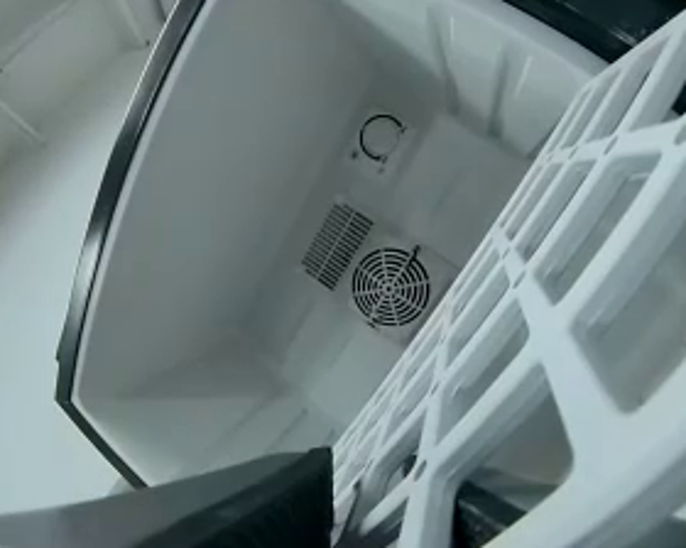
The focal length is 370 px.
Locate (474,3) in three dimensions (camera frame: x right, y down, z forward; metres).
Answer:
(0.052, -0.111, 0.127)

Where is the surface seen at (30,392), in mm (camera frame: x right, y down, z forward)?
(-1269, 473, 1230)

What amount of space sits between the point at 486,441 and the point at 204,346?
35.4 centimetres

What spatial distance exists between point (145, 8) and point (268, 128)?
2.152 metres

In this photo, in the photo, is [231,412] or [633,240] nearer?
[633,240]

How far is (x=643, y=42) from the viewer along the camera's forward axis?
79 mm

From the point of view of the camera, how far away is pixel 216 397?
352mm

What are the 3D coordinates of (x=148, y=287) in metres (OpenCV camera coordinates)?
(-0.147, 0.010, 0.265)

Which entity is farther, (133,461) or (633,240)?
(133,461)

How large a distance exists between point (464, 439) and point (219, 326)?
34.6 centimetres

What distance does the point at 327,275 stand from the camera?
387 mm

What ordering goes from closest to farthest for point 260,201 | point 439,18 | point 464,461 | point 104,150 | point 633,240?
point 633,240 → point 464,461 → point 439,18 → point 260,201 → point 104,150

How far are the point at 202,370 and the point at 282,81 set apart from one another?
28.6 centimetres

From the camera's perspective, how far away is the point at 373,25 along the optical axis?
0.678 ft

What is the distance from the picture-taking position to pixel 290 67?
0.781 ft

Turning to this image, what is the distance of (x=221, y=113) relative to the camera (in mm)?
221

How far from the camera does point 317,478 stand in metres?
0.094

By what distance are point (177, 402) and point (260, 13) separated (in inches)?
12.53

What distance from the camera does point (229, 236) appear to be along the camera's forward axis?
0.313 m

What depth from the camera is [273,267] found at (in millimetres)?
404

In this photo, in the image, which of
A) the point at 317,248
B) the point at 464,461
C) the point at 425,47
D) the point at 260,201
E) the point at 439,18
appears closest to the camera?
the point at 464,461

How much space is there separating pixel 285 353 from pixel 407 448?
0.321 metres

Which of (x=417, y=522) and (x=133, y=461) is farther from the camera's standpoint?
(x=133, y=461)
